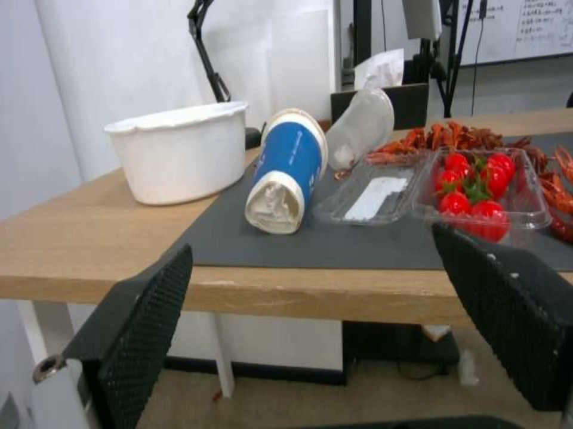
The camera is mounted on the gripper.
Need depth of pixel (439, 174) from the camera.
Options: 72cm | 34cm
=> 34cm
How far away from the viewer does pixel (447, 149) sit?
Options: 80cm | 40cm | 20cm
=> 40cm
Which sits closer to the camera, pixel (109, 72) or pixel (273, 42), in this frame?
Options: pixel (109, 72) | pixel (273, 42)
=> pixel (273, 42)
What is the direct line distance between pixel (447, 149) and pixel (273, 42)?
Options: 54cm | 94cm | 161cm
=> 54cm
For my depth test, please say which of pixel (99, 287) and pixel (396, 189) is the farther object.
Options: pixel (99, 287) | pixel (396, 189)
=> pixel (396, 189)
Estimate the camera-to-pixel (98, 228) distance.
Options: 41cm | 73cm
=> 41cm
